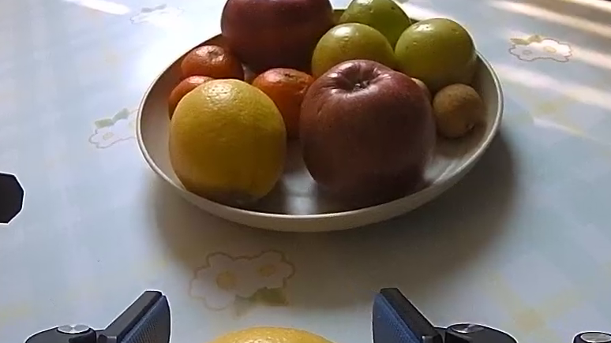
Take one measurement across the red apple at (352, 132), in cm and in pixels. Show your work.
True size ≈ 6.0 cm
Endpoints: (300, 132), (435, 132)
Size in pixels = 435 − 300 = 135 px
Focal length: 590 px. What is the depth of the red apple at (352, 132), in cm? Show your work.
Depth = focal length × true size ÷ size in pixels = 590 × 6.0 ÷ 135 = 26.2 cm
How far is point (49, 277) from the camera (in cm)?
27.0
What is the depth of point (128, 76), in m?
0.411
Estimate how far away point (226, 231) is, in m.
0.281
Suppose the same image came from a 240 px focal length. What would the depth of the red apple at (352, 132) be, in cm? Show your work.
Depth = focal length × true size ÷ size in pixels = 240 × 6.0 ÷ 135 = 10.7 cm
